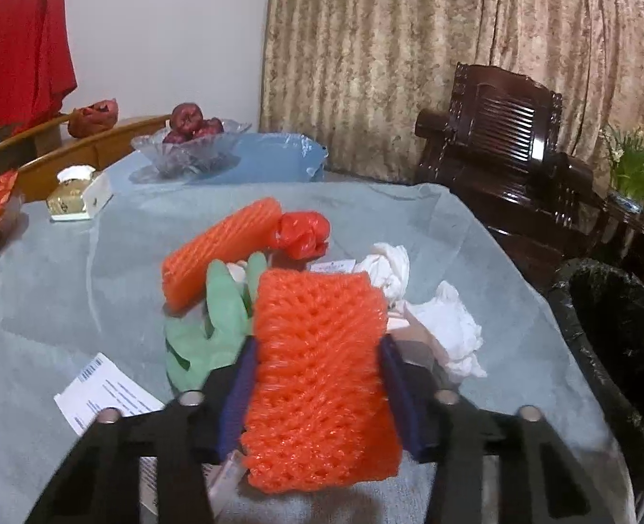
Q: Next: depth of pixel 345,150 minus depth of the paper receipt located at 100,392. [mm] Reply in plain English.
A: With the paper receipt located at 100,392 set to zero depth, pixel 345,150 sits at 1996 mm.
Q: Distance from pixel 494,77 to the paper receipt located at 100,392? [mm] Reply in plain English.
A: The distance from the paper receipt located at 100,392 to pixel 494,77 is 2031 mm.
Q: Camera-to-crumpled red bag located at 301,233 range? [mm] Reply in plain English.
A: The distance between the lens and the crumpled red bag located at 301,233 is 280 mm.
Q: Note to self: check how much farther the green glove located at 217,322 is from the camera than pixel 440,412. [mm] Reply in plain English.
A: Compared with pixel 440,412, the green glove located at 217,322 is farther from the lens by 108 mm.
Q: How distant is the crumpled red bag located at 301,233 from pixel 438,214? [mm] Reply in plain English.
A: Pixel 438,214 and the crumpled red bag located at 301,233 are 208 mm apart.
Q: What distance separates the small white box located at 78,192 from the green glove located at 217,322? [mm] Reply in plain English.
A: Going straight from the small white box located at 78,192 to the green glove located at 217,322 covers 410 mm.
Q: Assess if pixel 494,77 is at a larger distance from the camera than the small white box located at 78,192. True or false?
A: True
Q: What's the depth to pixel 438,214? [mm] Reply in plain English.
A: The distance between the lens and pixel 438,214 is 378 mm.
